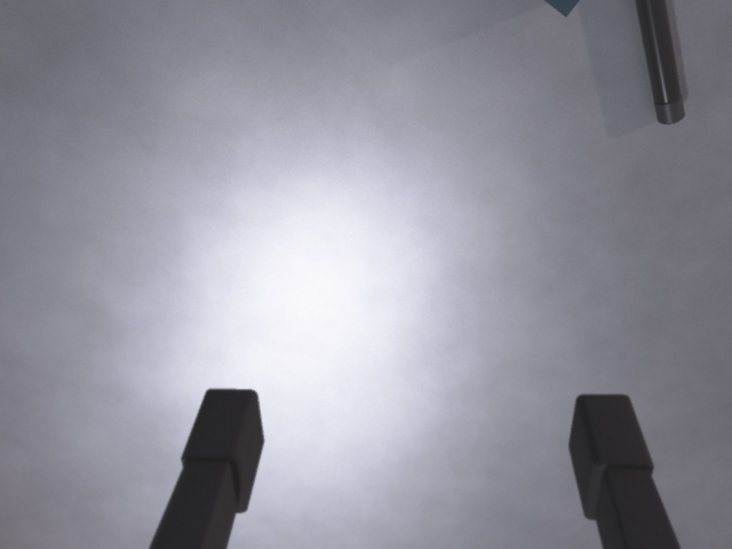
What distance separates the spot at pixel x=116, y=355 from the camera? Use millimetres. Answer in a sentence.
In this image, the depth of the spot at pixel x=116, y=355 is roughly 389 millimetres.
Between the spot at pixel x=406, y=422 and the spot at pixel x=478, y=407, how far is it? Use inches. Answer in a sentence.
Measured in 3D, the distance from the spot at pixel x=478, y=407 to the spot at pixel x=406, y=422 is 1.6 inches.
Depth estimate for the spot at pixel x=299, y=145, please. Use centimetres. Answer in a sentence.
The distance between the lens and the spot at pixel x=299, y=145 is 32.2 centimetres.
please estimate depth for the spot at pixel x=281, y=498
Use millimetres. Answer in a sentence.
Looking through the camera, the spot at pixel x=281, y=498 is about 440 millimetres away.
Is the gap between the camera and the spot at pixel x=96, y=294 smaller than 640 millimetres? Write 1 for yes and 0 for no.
1
